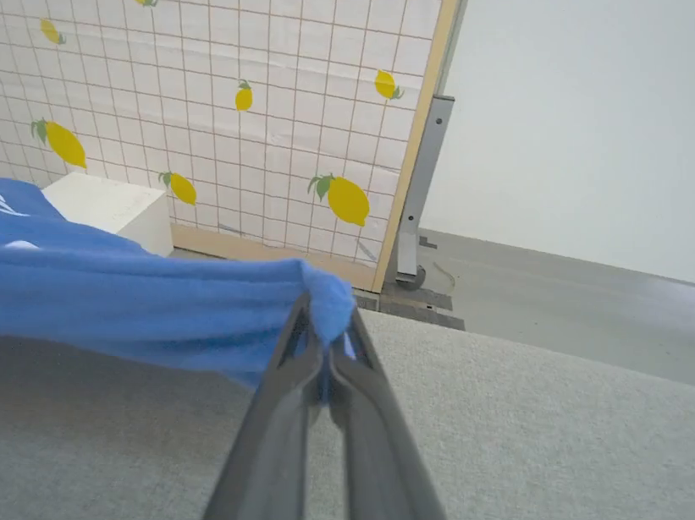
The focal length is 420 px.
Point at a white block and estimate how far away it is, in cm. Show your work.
Pixel: (114, 209)
Opposite edges: (55, 181), (170, 226)
Size in the image = √((170 - 55)² + (226 - 181)²) = 123 px
Actual size ≈ 24.6 cm
Distance from the camera = focal length × actual size / size in the image = 420 × 24.6 / 123 = 84.0 cm
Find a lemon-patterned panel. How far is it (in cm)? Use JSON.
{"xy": [208, 90], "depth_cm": 71.4}
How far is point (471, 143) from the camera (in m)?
0.815
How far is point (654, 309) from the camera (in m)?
0.950
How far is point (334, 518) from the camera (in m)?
0.188
